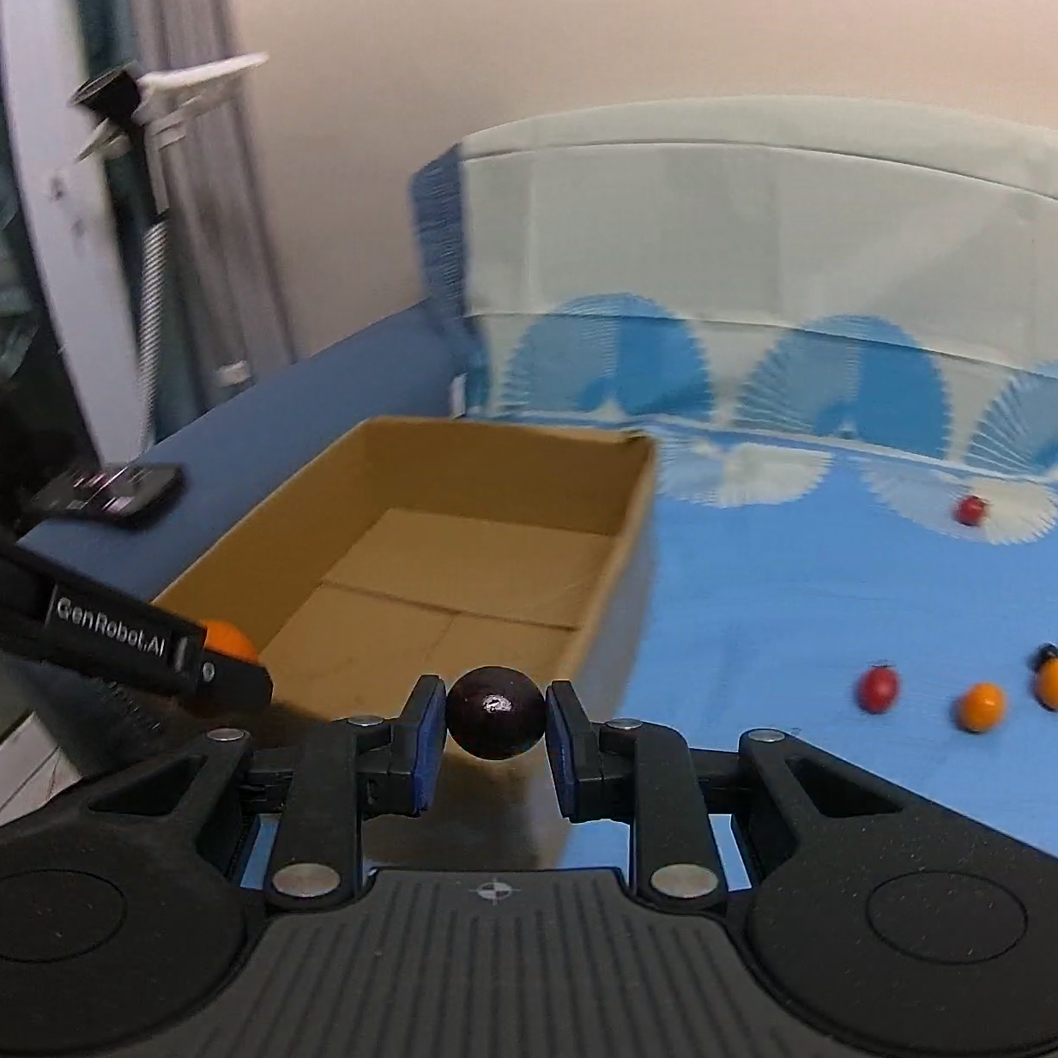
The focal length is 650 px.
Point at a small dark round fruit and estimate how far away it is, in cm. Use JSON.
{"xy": [495, 710], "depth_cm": 13.7}
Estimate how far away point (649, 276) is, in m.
0.702
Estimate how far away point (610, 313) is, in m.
0.738
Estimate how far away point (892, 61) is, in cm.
53.0
